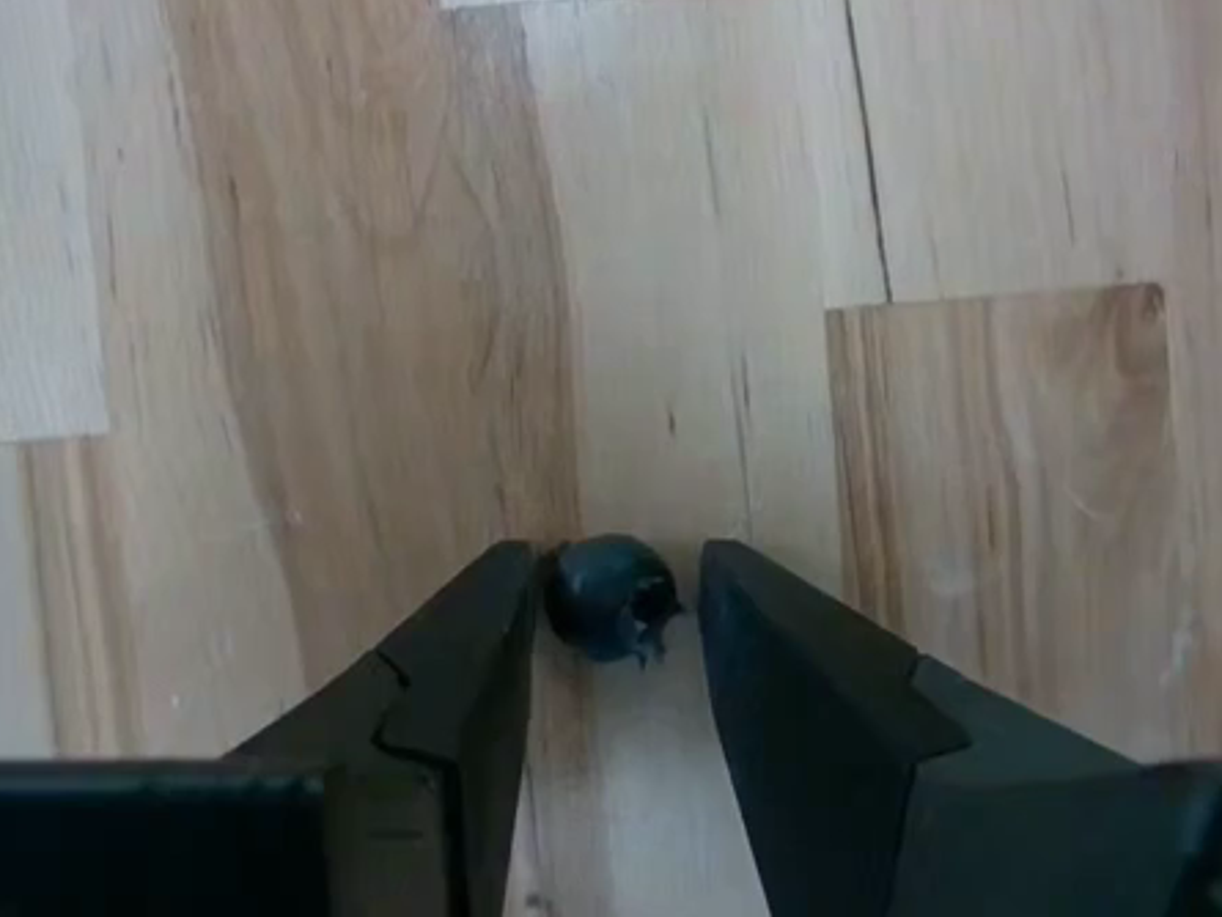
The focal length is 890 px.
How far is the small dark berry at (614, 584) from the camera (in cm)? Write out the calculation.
Real span ≈ 1.5 cm
Endpoints: (609, 663), (618, 537)
Apparent span = √((618 − 609)² + (663 − 537)²) = 126 px
Depth = focal length × real span / apparent span = 890 × 1.5 / 126 = 10.6 cm
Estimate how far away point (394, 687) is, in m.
0.07
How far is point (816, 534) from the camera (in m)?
0.11
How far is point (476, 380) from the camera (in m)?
0.11
